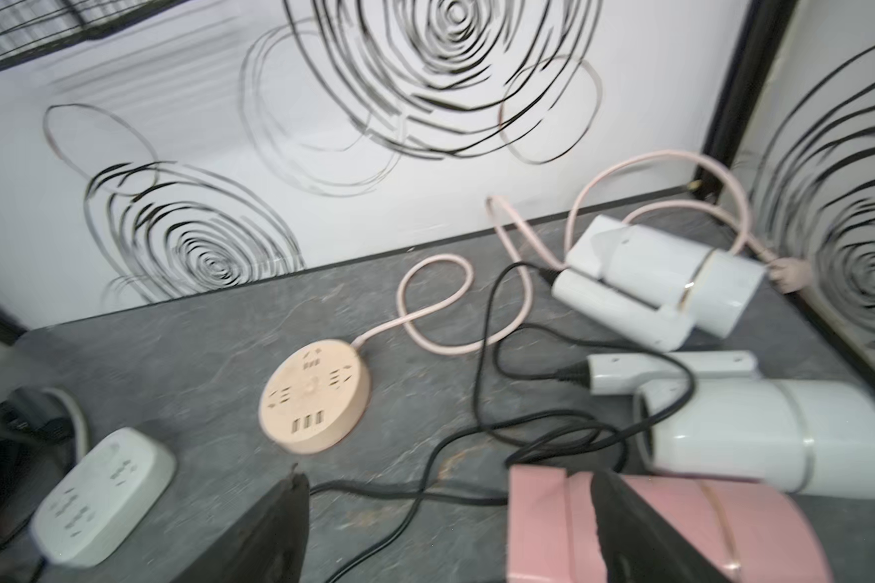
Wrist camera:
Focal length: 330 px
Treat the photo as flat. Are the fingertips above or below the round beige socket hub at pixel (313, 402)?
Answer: Below.
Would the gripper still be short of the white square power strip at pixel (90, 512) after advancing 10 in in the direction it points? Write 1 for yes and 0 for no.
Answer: 0
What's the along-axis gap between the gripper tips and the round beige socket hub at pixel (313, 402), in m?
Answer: 0.191 m.
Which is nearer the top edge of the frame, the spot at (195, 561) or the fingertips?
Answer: The fingertips.
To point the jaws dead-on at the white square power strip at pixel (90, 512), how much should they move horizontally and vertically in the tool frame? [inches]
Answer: Left by 13.2 in, down by 8.5 in.
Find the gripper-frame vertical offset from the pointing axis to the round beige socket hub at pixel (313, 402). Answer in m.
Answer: Down by 0.147 m.
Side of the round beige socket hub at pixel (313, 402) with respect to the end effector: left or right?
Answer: Left.
